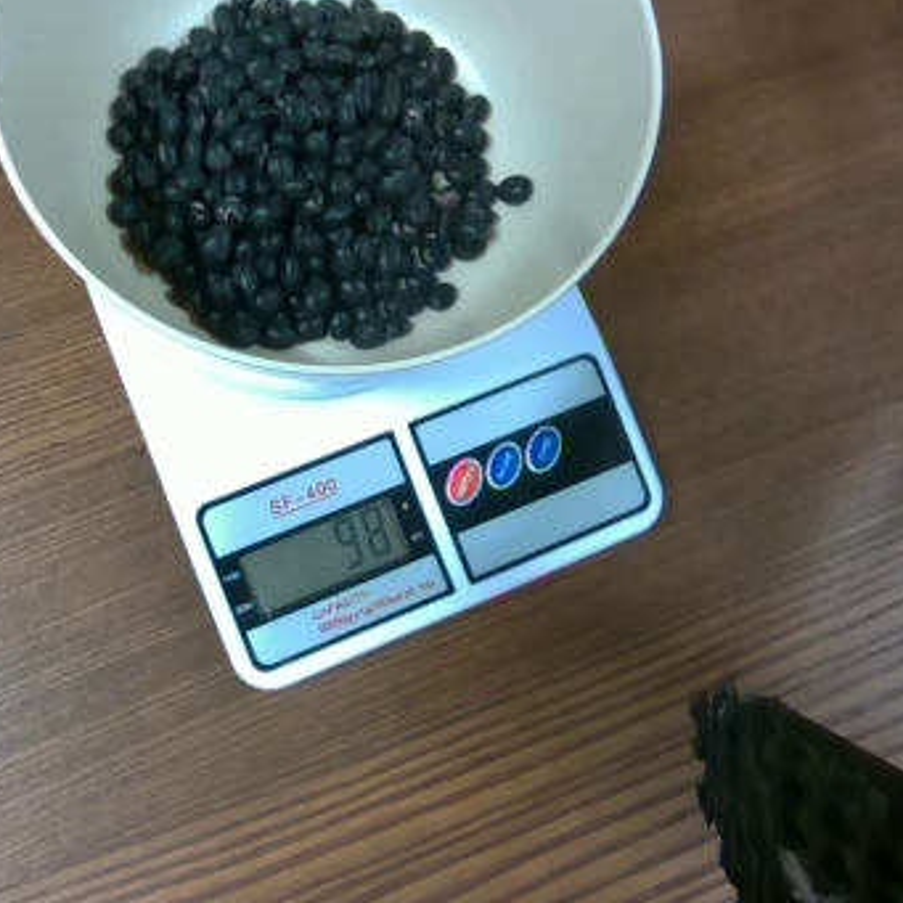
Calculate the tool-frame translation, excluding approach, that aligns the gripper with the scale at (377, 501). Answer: The in-plane displacement from the gripper axis to the scale at (377, 501) amounts to 0.7 inches to the right and 2.7 inches down.
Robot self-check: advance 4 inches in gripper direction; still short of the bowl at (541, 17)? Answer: Yes
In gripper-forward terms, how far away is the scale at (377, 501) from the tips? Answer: 6.5 inches or so.
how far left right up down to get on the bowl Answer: 2.5 inches to the right and 2.8 inches up to line up with the bowl.
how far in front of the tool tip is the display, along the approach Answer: 6.2 inches.
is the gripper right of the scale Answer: No
